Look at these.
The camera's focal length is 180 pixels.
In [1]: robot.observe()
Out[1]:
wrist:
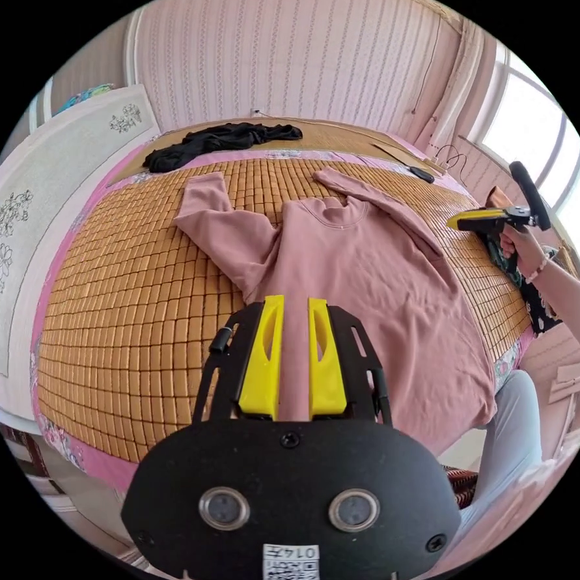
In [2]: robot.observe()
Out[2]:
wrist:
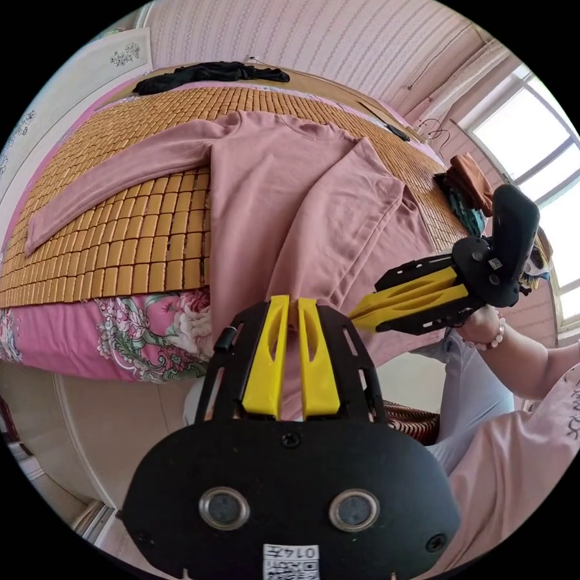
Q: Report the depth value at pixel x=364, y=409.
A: 56 millimeters
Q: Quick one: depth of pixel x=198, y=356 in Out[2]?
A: 206 millimeters
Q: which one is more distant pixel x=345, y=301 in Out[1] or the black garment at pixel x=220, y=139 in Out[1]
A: the black garment at pixel x=220, y=139 in Out[1]
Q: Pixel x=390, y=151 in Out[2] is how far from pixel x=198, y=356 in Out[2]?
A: 927 millimeters
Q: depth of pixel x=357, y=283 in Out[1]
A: 342 millimeters
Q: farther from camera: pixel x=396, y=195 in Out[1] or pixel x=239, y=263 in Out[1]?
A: pixel x=396, y=195 in Out[1]
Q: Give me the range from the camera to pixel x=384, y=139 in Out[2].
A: 613 millimeters
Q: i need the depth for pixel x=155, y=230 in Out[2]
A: 226 millimeters
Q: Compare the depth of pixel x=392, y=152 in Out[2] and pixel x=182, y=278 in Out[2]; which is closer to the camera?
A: pixel x=182, y=278 in Out[2]
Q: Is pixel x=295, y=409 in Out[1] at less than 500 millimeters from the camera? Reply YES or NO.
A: YES
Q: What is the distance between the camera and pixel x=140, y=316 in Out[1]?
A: 285 millimeters
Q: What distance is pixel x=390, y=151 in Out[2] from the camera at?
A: 571 millimeters
